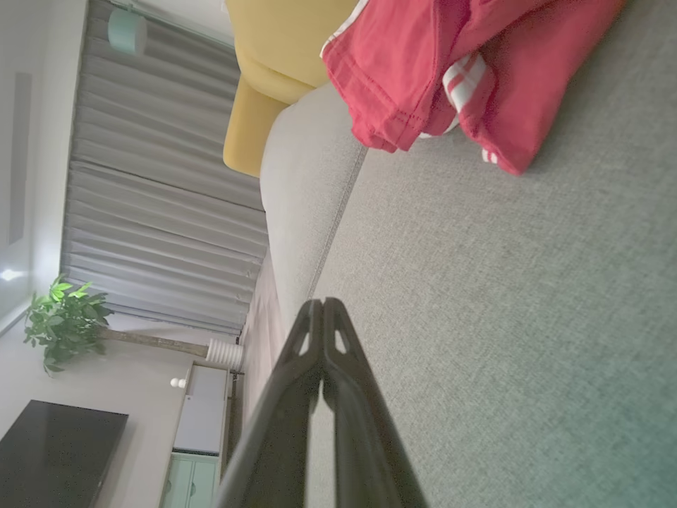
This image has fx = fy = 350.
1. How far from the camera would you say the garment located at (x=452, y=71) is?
16.1 cm
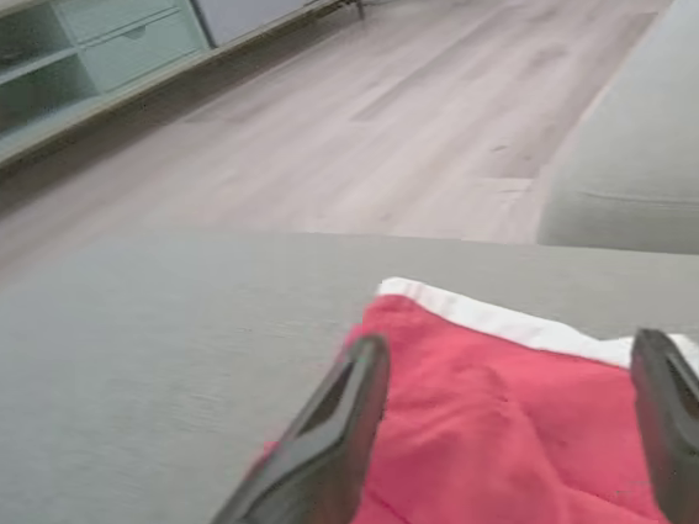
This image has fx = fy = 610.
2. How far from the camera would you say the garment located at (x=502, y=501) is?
17.6 cm
